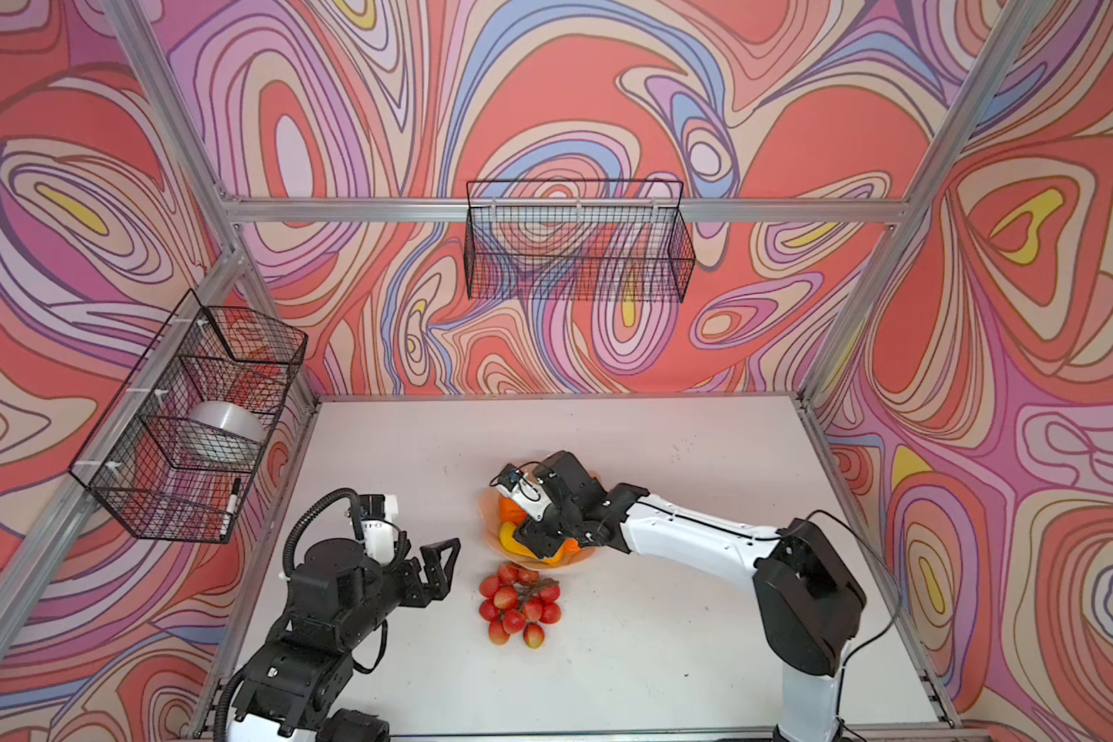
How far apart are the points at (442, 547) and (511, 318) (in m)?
0.622
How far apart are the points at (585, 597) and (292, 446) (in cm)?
75.2
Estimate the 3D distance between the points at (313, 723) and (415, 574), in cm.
17.8
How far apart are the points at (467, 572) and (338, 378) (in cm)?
59.3
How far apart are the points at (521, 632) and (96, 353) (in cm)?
70.8
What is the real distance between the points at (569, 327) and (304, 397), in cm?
64.4
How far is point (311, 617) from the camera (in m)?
0.511
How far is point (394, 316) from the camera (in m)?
1.116
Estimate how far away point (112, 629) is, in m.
0.692
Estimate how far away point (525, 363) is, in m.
1.219
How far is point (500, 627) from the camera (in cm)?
84.5
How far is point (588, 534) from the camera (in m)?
0.672
